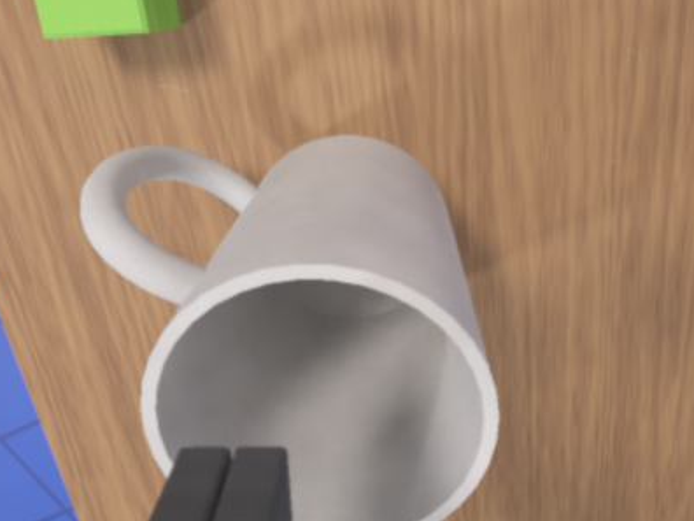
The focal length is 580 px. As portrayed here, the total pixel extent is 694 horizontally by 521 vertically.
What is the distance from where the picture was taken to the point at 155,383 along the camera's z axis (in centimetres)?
12.5

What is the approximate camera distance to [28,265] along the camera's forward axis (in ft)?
0.773

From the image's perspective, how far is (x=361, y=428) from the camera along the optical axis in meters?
0.175

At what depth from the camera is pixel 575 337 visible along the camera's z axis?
23.4cm

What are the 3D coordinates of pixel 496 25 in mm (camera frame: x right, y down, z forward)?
(49, -78, 185)

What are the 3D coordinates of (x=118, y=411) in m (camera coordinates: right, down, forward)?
(-0.099, 0.064, 0.264)

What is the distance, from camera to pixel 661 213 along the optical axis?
0.209 m

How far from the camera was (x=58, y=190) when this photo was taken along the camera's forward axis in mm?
221

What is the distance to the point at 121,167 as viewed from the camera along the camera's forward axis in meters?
0.149

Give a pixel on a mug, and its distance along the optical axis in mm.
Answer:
[316, 342], 214 mm

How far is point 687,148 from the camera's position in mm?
198
